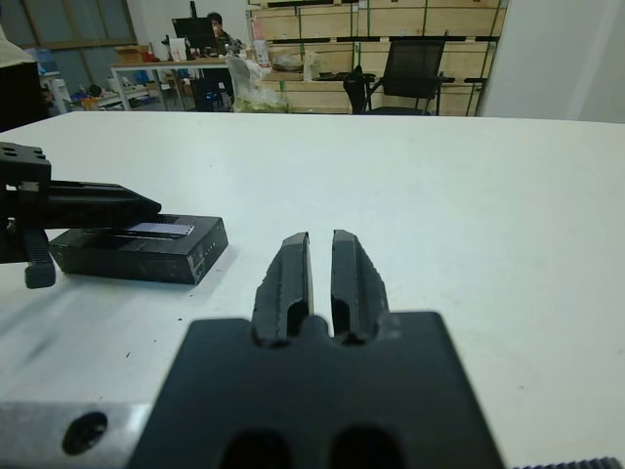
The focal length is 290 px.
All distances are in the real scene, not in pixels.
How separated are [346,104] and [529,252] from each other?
2641 mm

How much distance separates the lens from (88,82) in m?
3.763

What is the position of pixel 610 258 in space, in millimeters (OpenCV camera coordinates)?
(222, 6, 219)

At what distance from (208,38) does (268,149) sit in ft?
12.245

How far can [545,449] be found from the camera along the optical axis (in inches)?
4.63

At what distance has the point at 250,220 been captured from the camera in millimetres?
279

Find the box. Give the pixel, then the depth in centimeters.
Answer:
[146, 260], 20.0 centimeters

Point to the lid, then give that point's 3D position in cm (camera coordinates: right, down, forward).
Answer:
(168, 230), at (-11.4, -1.5, 21.5)

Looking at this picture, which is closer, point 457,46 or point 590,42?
point 590,42

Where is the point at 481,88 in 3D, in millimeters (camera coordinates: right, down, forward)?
(1317, -1343, 2384)

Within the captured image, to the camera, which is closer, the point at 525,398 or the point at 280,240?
the point at 525,398

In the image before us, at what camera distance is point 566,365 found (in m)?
0.149

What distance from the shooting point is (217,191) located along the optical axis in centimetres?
33.5

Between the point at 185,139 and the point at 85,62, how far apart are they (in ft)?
15.803

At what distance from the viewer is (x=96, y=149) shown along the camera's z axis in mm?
484

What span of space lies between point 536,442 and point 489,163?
1.167 feet

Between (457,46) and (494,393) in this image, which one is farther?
(457,46)

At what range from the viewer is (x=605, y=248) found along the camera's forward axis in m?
0.229

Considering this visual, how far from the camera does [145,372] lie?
151mm
